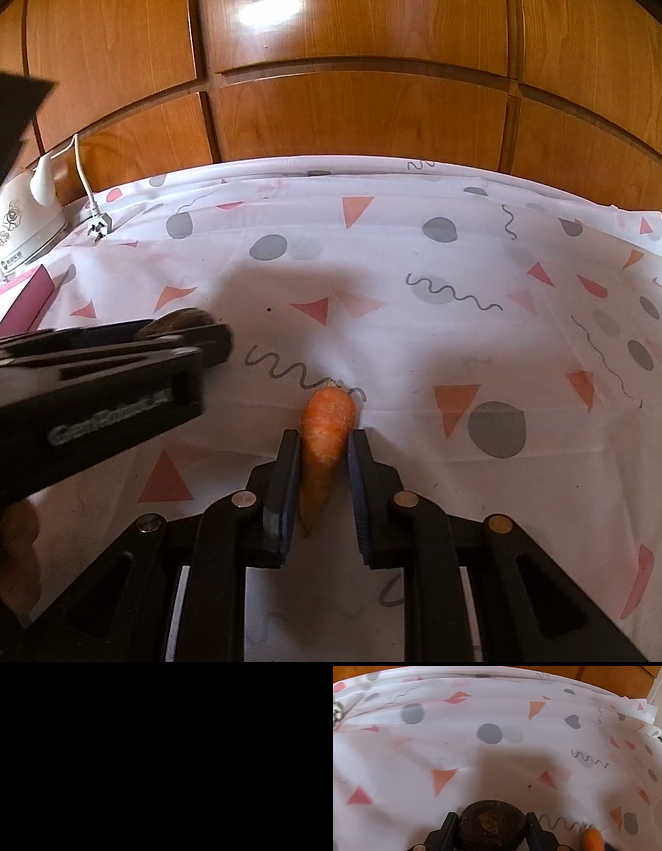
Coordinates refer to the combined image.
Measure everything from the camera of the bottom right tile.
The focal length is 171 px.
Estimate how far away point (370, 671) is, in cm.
24.4
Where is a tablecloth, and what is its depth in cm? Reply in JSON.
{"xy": [492, 750], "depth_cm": 18.1}
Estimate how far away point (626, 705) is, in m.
0.334
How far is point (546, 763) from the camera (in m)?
0.182
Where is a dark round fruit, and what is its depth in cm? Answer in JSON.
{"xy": [491, 837], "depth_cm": 9.5}
